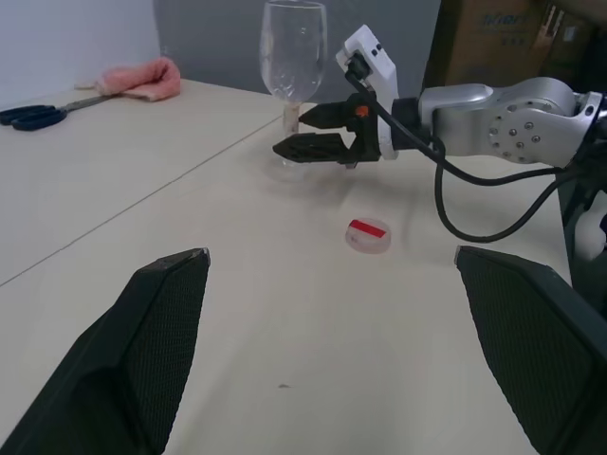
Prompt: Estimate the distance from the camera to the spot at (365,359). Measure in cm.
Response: 23.5 centimetres

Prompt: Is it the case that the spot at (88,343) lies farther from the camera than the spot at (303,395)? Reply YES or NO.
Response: NO

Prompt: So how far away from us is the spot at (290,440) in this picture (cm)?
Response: 19.3 centimetres

